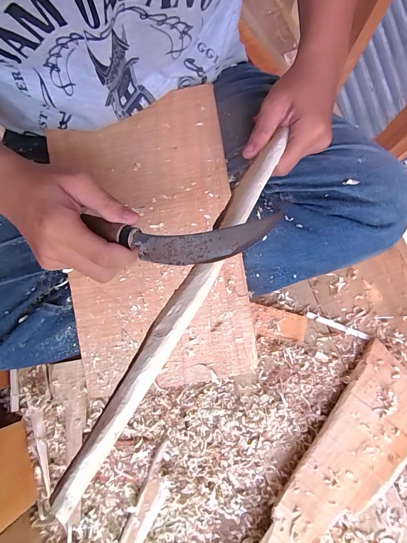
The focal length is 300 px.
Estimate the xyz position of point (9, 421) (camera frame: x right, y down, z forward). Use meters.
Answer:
(-0.299, 0.230, 0.466)

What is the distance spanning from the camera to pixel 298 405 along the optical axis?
0.479 meters

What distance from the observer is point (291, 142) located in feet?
0.910

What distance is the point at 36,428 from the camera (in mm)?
456

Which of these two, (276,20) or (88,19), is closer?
(88,19)

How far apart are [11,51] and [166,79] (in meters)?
0.145

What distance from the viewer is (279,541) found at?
1.330 ft

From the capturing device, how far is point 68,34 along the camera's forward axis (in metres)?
0.237

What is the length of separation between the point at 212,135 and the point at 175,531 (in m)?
0.545

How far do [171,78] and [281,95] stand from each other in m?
0.126

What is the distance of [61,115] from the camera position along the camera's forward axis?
33.4 centimetres

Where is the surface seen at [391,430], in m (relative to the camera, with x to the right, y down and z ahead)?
(0.277, 0.233, 0.445)

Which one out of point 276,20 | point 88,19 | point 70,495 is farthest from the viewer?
point 276,20

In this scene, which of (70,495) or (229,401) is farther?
(229,401)

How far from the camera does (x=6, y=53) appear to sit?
0.242 meters

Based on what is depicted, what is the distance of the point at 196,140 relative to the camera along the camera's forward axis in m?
0.337

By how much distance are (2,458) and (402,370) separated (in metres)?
0.594

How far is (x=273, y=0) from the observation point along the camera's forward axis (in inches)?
26.02

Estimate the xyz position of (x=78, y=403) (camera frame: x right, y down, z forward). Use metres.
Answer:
(-0.192, 0.203, 0.464)

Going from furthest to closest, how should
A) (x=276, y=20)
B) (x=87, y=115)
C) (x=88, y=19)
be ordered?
(x=276, y=20) → (x=87, y=115) → (x=88, y=19)

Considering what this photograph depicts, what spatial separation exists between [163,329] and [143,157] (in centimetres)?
23.9

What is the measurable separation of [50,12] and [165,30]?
3.42 inches

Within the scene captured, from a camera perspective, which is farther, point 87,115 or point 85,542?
point 85,542
